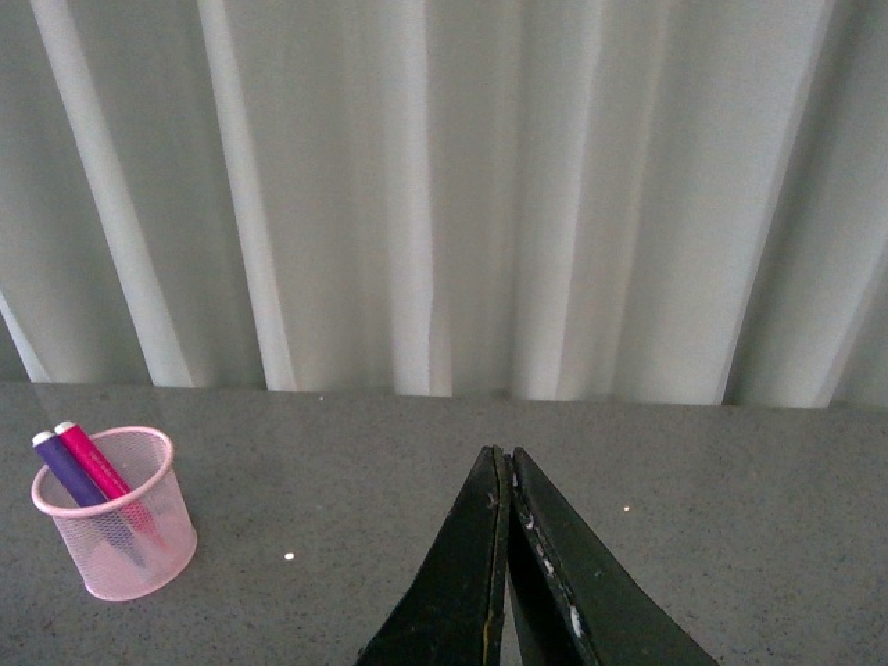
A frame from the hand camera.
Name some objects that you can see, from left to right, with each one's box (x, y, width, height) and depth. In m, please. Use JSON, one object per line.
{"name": "white curtain", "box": [0, 0, 888, 407], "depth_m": 0.562}
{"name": "pink mesh cup", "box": [32, 427, 165, 174], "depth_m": 0.380}
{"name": "purple marker", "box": [32, 432, 112, 135], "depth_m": 0.370}
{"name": "pink marker", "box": [56, 422, 110, 127], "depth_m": 0.382}

